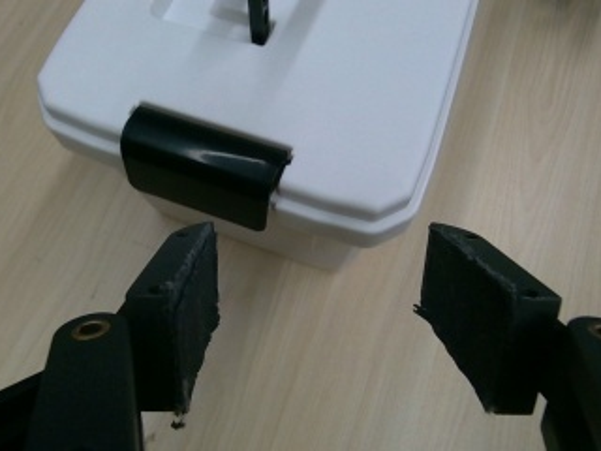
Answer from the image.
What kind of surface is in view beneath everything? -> A light wood-grain surface
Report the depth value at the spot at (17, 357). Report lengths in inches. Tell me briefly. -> The spot at (17, 357) is at a depth of 10.7 inches.
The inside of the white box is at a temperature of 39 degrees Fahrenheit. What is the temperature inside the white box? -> The inside of the white box is at 39 degrees Fahrenheit.
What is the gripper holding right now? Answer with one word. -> Nothing
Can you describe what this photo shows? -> A white plastic box with a lid and a black latch sits on a light surface with a wood-grain look. Two black gripper fingers with worn-looking pads reach in from the bottom of the view, and they are open with nothing between them.
